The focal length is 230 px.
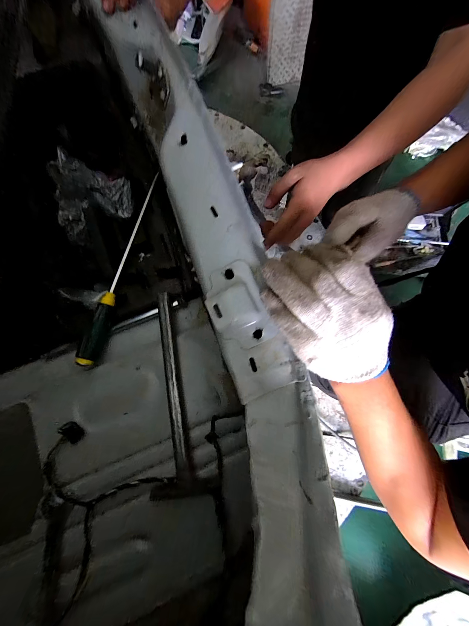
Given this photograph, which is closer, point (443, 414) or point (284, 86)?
point (443, 414)

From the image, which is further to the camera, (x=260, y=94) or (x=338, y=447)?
(x=260, y=94)

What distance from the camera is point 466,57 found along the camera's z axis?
12.09 inches

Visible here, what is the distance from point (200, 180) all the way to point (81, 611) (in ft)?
1.918

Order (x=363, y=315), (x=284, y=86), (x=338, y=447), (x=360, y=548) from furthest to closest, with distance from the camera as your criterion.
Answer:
(x=284, y=86) → (x=360, y=548) → (x=338, y=447) → (x=363, y=315)

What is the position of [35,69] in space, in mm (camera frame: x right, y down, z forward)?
(-465, -570, 536)

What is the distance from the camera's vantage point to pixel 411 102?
0.319 meters

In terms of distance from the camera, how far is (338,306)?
0.634 feet

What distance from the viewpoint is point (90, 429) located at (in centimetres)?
36.0

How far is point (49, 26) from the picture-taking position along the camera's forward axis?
0.499 meters

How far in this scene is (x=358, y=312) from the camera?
0.193 meters

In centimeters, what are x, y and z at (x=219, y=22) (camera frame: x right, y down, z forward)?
(-12.0, -235.0, 185.0)

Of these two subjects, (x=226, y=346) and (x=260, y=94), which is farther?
(x=260, y=94)

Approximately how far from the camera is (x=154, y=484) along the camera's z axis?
0.341 meters

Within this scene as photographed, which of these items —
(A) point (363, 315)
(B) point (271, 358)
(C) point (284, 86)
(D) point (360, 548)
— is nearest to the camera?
(A) point (363, 315)

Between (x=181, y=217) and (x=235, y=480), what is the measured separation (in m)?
0.385

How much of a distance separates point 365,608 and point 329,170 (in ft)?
5.204

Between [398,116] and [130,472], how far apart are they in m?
0.648

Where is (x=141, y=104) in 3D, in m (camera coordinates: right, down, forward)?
(-0.144, -0.322, 0.354)

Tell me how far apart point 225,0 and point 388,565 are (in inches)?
139.23

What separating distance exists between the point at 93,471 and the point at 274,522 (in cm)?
31.0

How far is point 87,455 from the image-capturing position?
350mm

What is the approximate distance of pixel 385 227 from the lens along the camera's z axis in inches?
11.70
